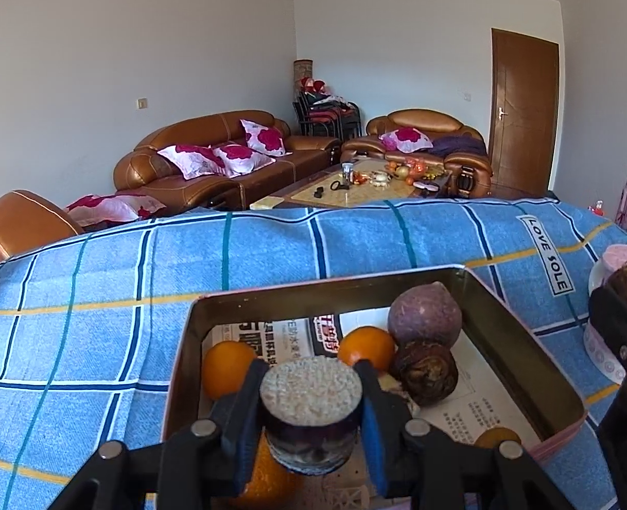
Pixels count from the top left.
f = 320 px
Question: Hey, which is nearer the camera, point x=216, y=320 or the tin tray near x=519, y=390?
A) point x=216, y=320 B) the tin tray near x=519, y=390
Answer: B

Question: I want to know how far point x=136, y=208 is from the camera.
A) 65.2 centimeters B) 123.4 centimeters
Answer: B

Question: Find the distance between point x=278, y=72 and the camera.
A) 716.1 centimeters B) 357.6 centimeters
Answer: B

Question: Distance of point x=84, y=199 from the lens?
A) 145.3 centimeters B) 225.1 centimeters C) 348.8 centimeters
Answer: A

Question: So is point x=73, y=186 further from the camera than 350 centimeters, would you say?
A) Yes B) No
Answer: B

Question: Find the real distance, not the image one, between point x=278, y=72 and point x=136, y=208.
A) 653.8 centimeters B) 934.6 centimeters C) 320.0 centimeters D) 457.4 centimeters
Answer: C

